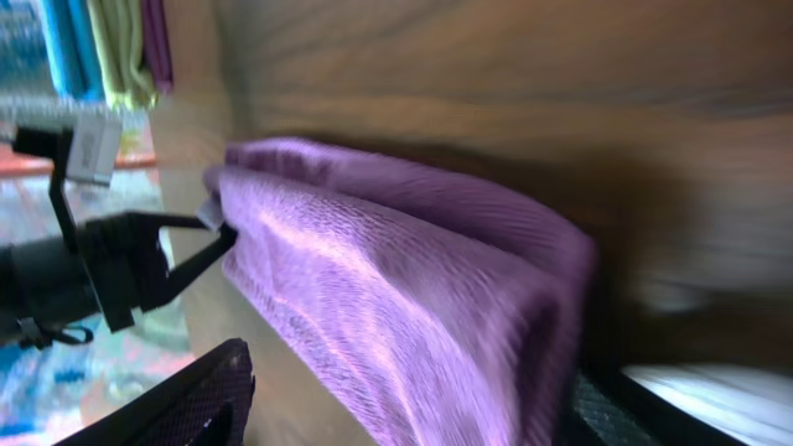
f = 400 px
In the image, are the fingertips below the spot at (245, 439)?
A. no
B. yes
A.
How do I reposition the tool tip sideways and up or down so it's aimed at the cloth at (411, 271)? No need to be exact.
Right: 0 centimeters; up: 2 centimeters.
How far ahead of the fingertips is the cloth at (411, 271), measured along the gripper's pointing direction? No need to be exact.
1 centimeter.
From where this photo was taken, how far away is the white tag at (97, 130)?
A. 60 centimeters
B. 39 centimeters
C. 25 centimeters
C.
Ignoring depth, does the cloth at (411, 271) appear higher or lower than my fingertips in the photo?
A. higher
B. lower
A.
